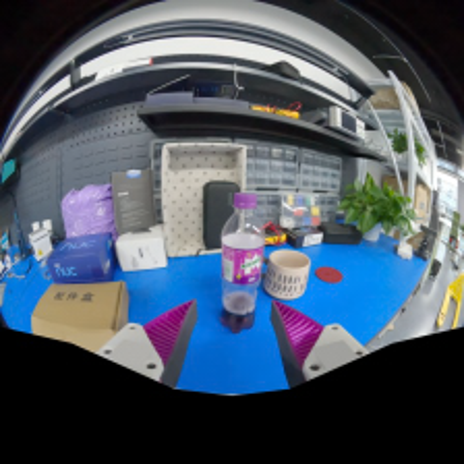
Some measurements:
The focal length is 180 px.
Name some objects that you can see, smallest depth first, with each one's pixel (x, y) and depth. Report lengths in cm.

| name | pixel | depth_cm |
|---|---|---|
| plastic bottle | [243, 239] | 23.5 |
| beige cup | [286, 278] | 35.2 |
| purple plastic bag | [90, 210] | 44.4 |
| white box | [133, 249] | 45.7 |
| red round coaster | [328, 274] | 46.9 |
| gray box | [133, 191] | 48.9 |
| black case | [218, 195] | 53.4 |
| white pegboard tray | [187, 168] | 55.2 |
| black case | [332, 233] | 65.6 |

